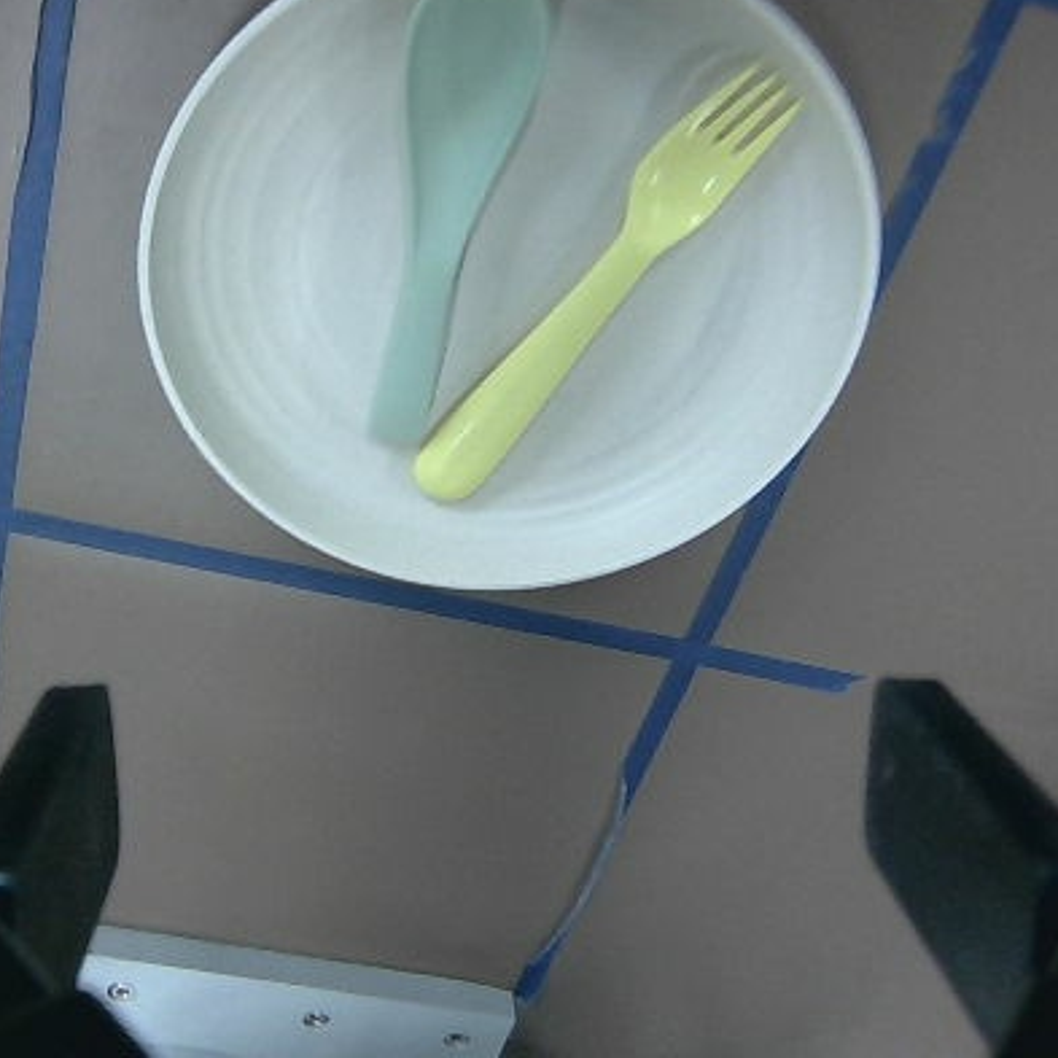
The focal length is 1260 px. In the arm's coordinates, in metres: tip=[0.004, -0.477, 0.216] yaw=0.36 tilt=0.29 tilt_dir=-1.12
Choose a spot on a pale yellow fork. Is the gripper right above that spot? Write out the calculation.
Pale yellow fork: pixel (607, 278)
Spot straight below the gripper: (432, 179)
Error right in the picture ~ 0.048 m
Error up in the picture ~ -0.029 m
Picture right, in the arm's axes = (cos(yaw), sin(yaw)) = (cos(0.36), sin(0.36)) = (0.936, 0.352)
Picture up, in the arm's axes = (-sin(yaw), cos(yaw)) = (-0.352, 0.936)
Move = error right * picture right + error up * picture up = 0.048 * (0.936, 0.352) + (-0.029) * (-0.352, 0.936) = (0.055, -0.010) m
Goal = tip + move = (0.004, -0.477) + (0.055, -0.010) = (0.059, -0.487) m
Distance to move = sqrt(0.055**2 + (-0.010)**2) = 0.056 m
Lined up (within 0.02 m)? 0.056 >= 0.02, so no
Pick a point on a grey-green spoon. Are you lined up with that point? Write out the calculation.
Grey-green spoon: pixel (442, 170)
Spot straight below the gripper: (432, 179)
Error right in the picture ~ 0.003 m
Error up in the picture ~ 0.002 m
Picture right, in the arm's axes = (cos(yaw), sin(yaw)) = (cos(0.36), sin(0.36)) = (0.936, 0.352)
Picture up, in the arm's axes = (-sin(yaw), cos(yaw)) = (-0.352, 0.936)
Move = error right * picture right + error up * picture up = 0.003 * (0.936, 0.352) + 0.002 * (-0.352, 0.936) = (0.002, 0.003) m
Goal = tip + move = (0.004, -0.477) + (0.002, 0.003) = (0.006, -0.474) m
Distance to move = sqrt(0.002**2 + 0.003**2) = 0.004 m
Lined up (within 0.02 m)? 0.004 < 0.02, so yes
